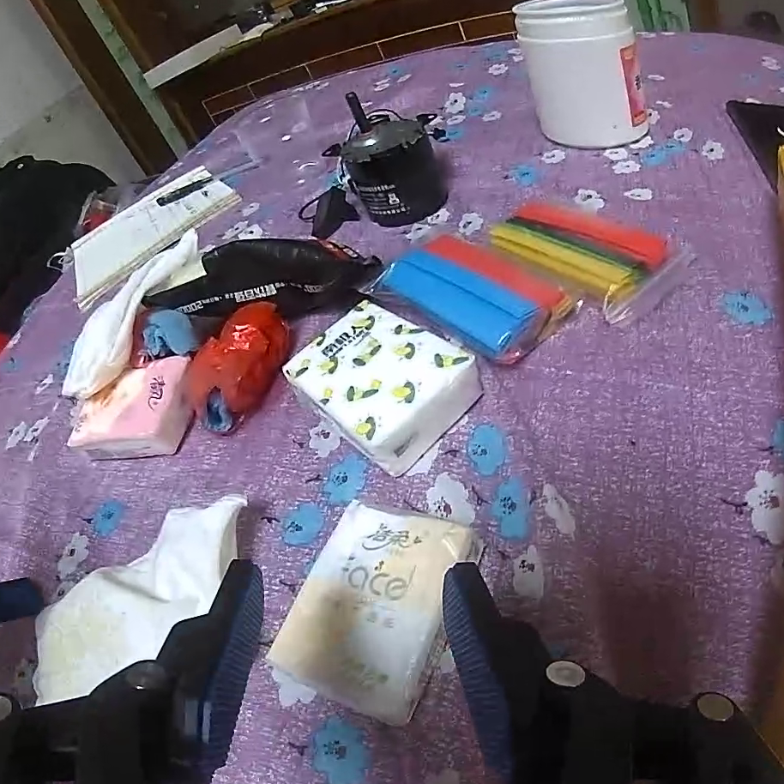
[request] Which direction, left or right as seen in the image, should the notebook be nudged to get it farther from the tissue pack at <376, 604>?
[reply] Left
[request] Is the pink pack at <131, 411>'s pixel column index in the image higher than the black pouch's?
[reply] No
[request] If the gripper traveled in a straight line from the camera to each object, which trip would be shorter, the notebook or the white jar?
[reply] The white jar
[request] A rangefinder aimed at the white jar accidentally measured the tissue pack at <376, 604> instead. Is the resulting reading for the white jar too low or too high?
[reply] Too low
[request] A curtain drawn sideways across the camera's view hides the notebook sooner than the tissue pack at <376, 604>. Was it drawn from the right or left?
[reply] Left
